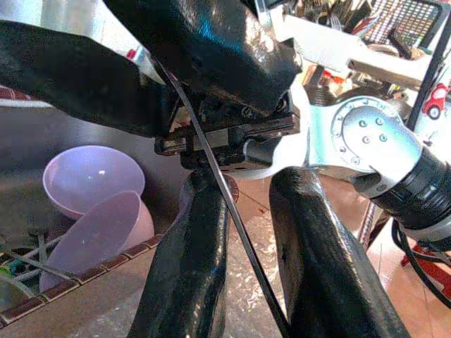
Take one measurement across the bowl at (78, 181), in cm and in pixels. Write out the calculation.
Real size: about 14.3 cm
Edges: (47, 194), (134, 160)
Size in the image = sqrt((134 - 47)^2 + (194 - 160)^2) = 93 px
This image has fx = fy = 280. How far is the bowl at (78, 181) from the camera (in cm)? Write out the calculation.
Distance = focal length * real size / size in the image = 280 * 14.3 / 93 = 43.1 cm
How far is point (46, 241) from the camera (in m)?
0.381
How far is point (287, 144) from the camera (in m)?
0.140
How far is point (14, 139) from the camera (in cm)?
39.8
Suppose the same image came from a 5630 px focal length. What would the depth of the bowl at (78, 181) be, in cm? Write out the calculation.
Distance = focal length * real size / size in the image = 5630 * 14.3 / 93 = 865.7 cm
